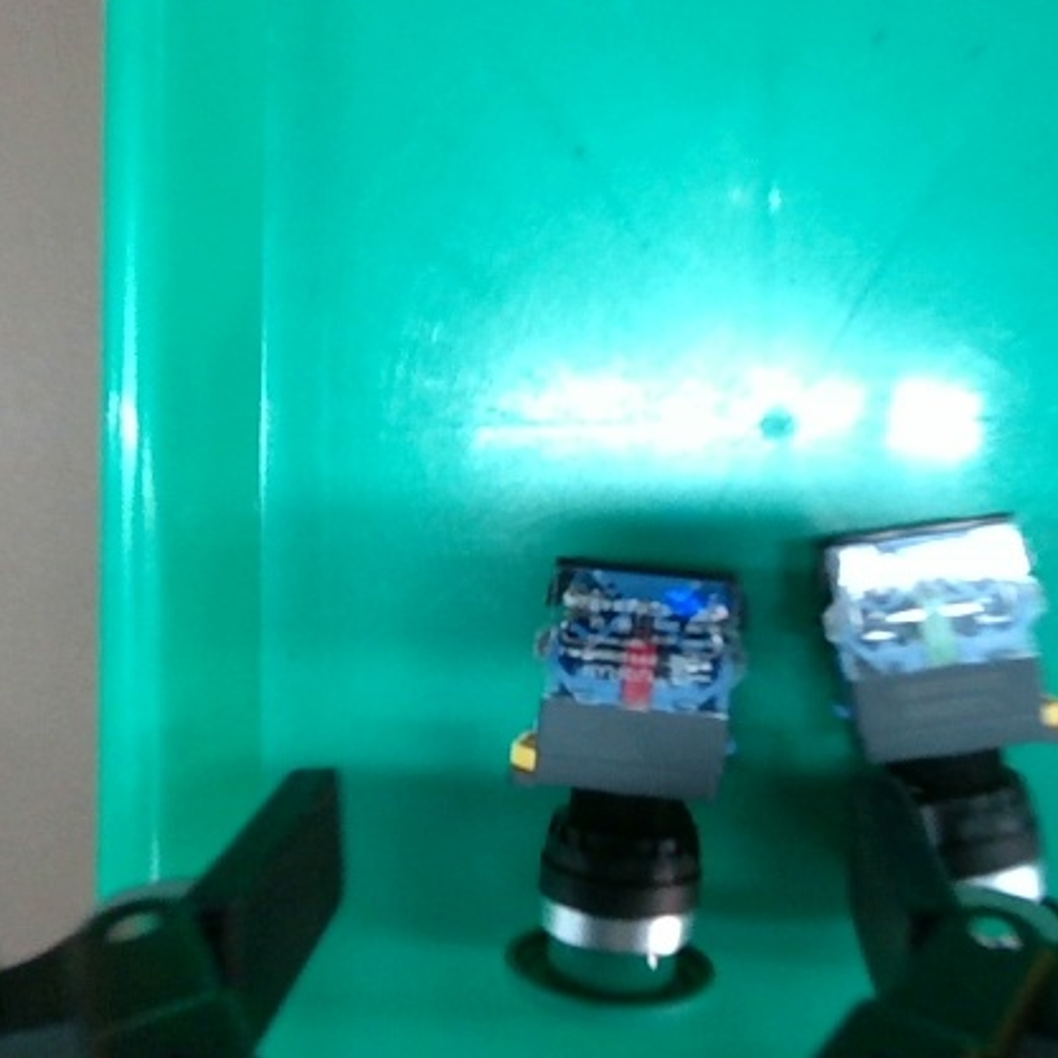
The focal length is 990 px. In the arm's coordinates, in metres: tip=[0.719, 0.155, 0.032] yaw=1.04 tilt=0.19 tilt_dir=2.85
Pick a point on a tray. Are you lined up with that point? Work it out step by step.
Tray: pixel (691, 168)
Where the gripper would land: (608, 799)
Gap right in the picture ≈ 0.016 m
Gap up in the picture ≈ 0.121 m
Picture right, in the arm's axes = (cos(yaw), sin(yaw)) = (cos(1.04), sin(1.04)) = (0.506, 0.862)
Picture up, in the arm's axes = (-sin(yaw), cos(yaw)) = (-0.862, 0.506)
Move = gap right × picture right + gap up × picture up = 0.016 × (0.506, 0.862) + 0.121 × (-0.862, 0.506) = (-0.096, 0.075) m
New position = tip + move = (0.719, 0.155) + (-0.096, 0.075) = (0.623, 0.230) m
Distance to move = √((-0.096)² + 0.075²) = 0.122 m
Lined up (within 0.02 m)? 0.122 ≥ 0.02, so no
